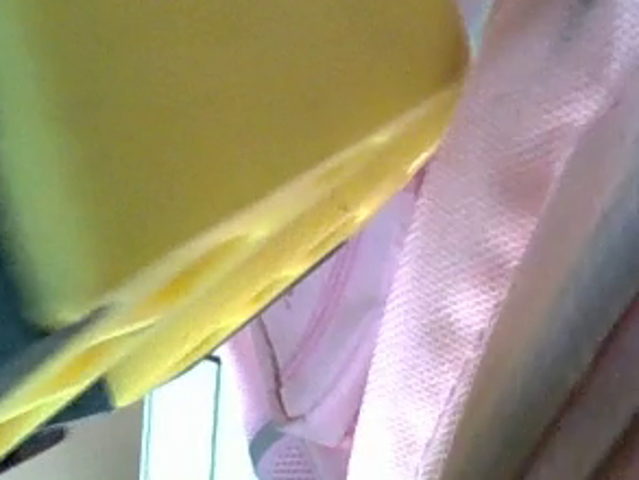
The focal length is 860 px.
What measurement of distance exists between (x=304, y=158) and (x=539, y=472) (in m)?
0.033

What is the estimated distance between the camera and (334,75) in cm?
6.4

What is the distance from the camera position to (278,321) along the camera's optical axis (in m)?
0.321

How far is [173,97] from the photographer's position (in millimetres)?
57

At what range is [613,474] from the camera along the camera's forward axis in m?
0.069

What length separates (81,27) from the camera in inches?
2.15

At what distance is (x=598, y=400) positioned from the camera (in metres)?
0.069

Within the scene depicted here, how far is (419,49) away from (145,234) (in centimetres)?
2.9

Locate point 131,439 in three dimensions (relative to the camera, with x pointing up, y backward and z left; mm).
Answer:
(-156, -678, 145)

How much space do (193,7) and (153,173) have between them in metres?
0.012

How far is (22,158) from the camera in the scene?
0.053 meters

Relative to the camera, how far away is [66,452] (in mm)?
654

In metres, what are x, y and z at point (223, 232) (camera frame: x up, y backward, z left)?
(0.000, -0.059, 0.006)

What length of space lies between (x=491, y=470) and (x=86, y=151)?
4.1 centimetres

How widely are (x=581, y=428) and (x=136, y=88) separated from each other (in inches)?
1.71

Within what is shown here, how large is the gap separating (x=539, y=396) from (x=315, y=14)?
0.115 ft

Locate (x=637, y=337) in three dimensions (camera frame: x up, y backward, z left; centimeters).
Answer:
(-0.8, -6.8, -2.6)

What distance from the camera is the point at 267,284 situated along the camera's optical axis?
10.0 centimetres
